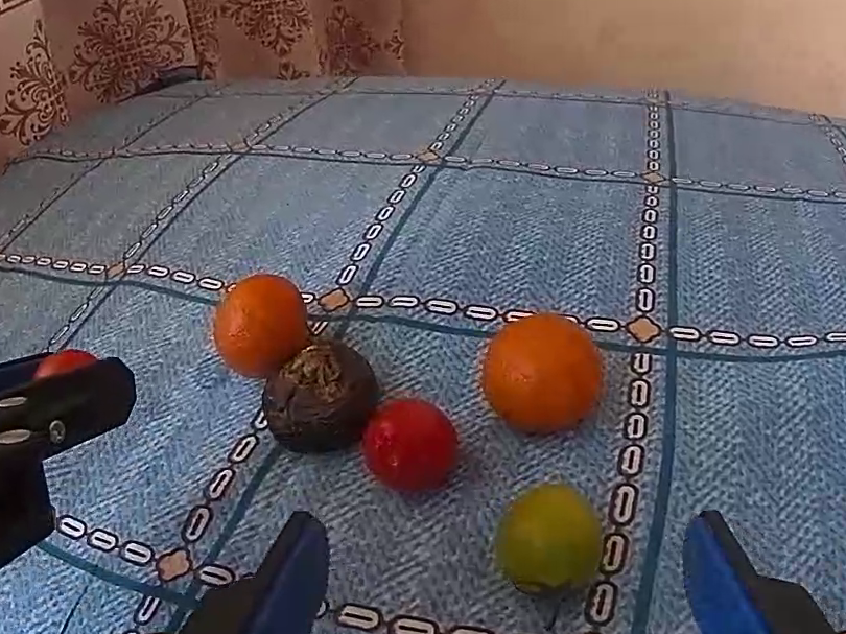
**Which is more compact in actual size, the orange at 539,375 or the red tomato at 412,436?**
red tomato

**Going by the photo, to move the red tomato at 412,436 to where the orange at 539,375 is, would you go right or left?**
right

